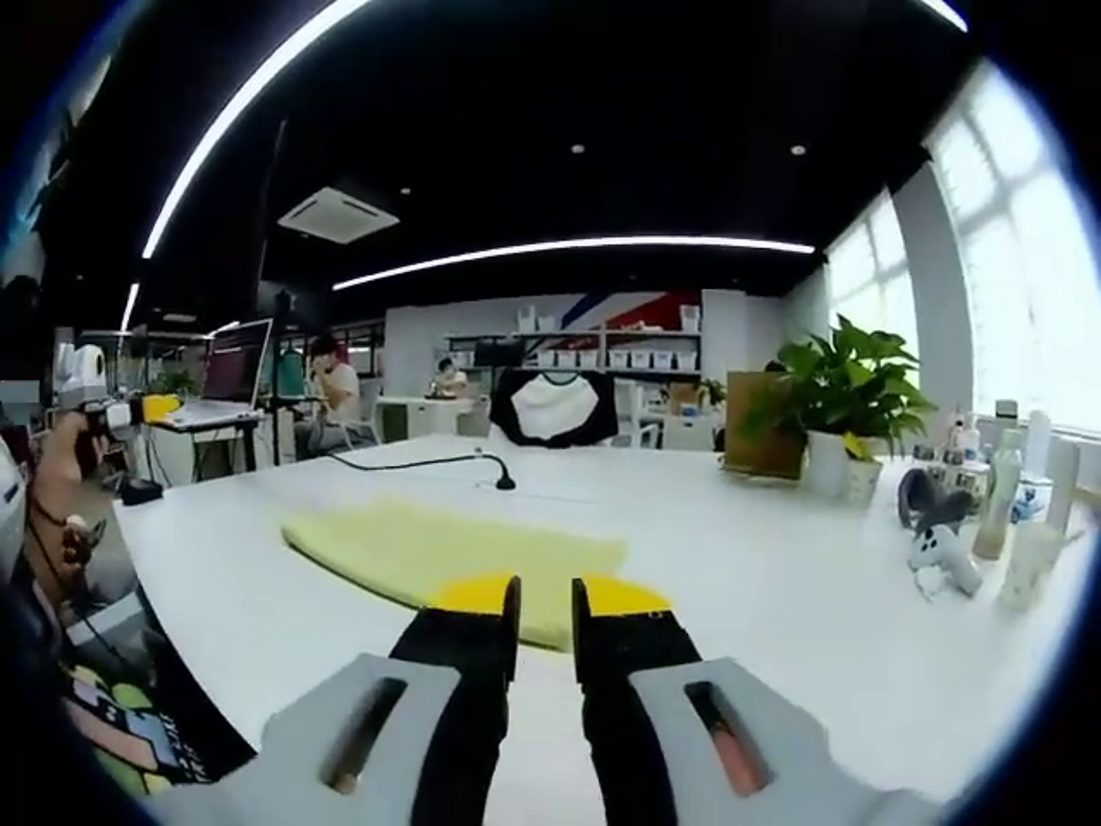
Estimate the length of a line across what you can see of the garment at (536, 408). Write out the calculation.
True size ≈ 46.0 cm
Edge pixels: (491, 406), (614, 412)
Size in the image = √((614 - 491)² + (412 - 406)²) = 123 px
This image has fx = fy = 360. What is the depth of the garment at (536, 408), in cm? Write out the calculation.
Distance = focal length × true size / size in the image = 360 × 46.0 / 123 = 134.6 cm
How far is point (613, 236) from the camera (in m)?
3.604
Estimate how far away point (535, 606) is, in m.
0.281
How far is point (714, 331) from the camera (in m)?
4.705
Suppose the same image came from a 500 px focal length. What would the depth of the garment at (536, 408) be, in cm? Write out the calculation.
Distance = focal length × true size / size in the image = 500 × 46.0 / 123 = 187.0 cm
